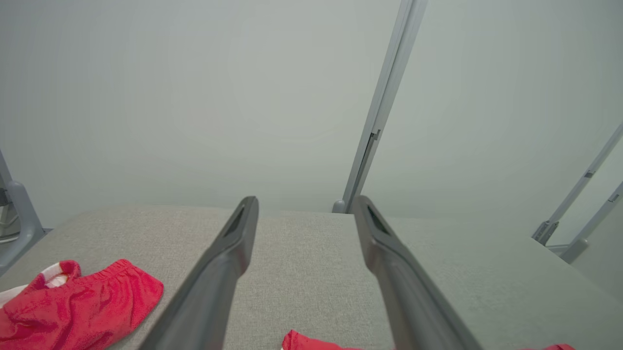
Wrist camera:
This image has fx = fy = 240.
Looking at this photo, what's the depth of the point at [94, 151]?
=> 61.1 centimeters.
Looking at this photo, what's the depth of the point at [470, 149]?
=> 81.9 centimeters.
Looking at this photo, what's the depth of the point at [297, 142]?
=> 70.1 centimeters.
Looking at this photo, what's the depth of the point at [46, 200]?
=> 65.1 centimeters.
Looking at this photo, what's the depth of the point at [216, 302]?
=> 6.4 centimeters.
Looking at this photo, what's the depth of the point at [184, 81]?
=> 57.2 centimeters.
